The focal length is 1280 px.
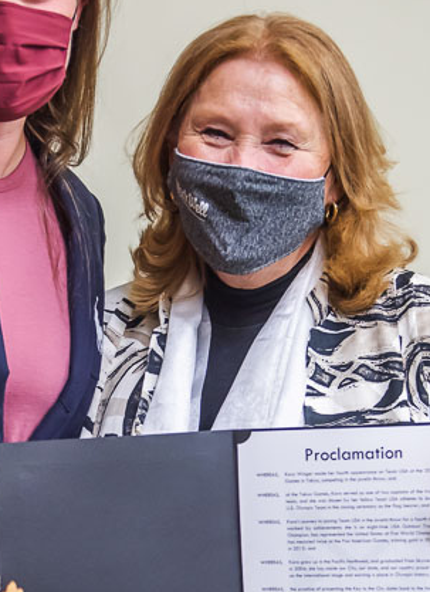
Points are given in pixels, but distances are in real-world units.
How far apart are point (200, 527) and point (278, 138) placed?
0.47 m

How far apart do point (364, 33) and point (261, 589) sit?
4.49ft

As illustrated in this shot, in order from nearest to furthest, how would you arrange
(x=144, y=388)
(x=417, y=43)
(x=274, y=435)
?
(x=274, y=435) < (x=144, y=388) < (x=417, y=43)

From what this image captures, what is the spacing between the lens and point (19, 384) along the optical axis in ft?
4.59

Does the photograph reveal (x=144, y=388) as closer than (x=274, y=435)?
No

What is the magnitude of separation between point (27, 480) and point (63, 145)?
549mm

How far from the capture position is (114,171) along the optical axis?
2.13 metres

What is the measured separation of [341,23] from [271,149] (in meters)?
0.94

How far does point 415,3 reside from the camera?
2416 mm

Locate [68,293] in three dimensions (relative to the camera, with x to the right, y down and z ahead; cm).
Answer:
(-17, 0, 152)

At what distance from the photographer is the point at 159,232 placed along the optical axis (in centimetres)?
163

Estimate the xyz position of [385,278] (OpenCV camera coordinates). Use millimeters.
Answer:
(191, -18, 1468)

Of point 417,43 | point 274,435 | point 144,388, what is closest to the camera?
point 274,435

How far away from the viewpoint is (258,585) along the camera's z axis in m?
1.24

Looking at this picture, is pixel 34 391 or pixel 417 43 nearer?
pixel 34 391

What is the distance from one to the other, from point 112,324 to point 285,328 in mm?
256

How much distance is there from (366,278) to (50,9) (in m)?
0.46

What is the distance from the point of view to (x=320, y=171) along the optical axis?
4.87 feet

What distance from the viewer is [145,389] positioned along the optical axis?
1497 millimetres

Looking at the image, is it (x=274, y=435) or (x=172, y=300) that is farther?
(x=172, y=300)

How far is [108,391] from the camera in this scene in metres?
1.55

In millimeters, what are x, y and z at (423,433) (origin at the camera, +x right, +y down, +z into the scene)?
(196, 130, 1209)

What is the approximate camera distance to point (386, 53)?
238 centimetres
